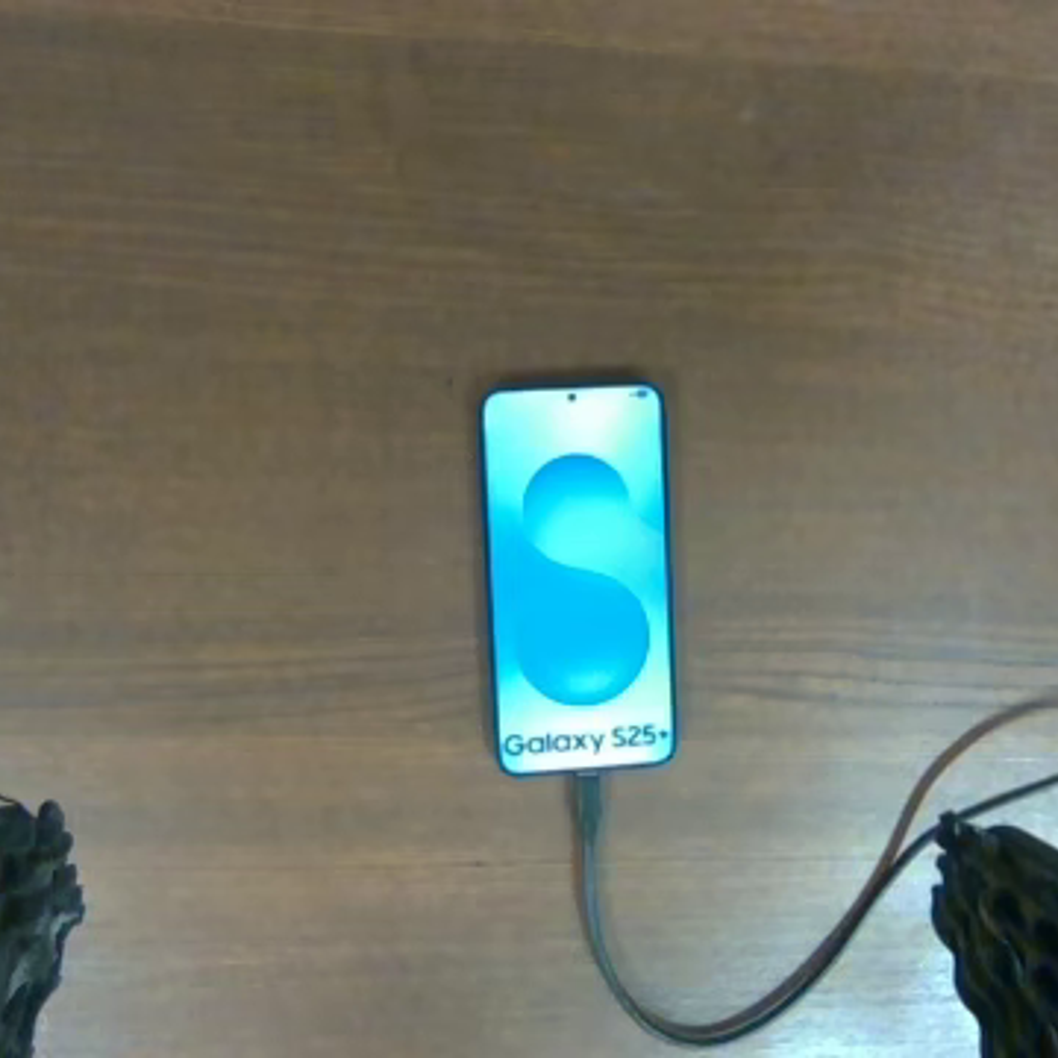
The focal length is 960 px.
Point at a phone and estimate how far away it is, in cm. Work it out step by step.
Location: (577, 553)
Edges: (571, 389), (588, 768)
Size in pixels = sqrt((588 - 571)**2 + (768 - 389)**2) = 379 px
Actual size ~ 15.5 cm
Distance from the camera = focal length * actual size / size in pixels = 960 * 15.5 / 379 = 39.3 cm
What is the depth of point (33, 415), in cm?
37.0
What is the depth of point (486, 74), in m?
0.381
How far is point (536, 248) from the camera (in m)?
0.388
